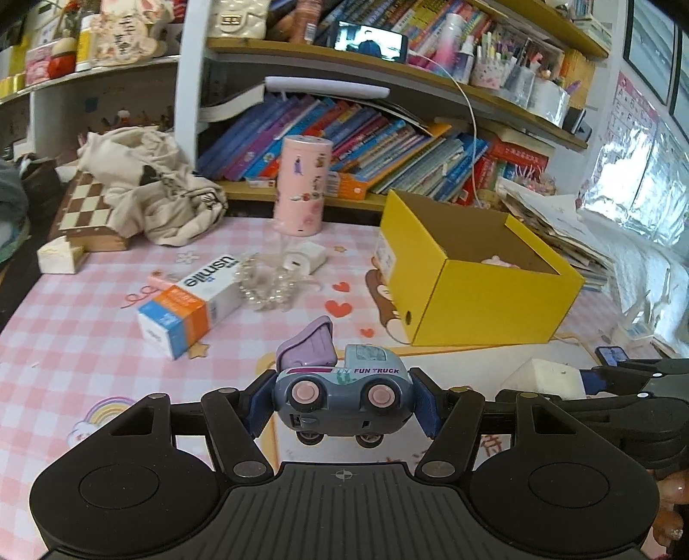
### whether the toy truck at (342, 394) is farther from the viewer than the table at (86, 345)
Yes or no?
no

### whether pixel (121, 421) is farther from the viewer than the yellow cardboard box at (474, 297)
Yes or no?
no

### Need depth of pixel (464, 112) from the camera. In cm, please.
69.7

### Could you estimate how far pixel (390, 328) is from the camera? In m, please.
0.386

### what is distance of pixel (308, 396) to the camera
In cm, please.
11.5

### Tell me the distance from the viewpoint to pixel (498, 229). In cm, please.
52.6

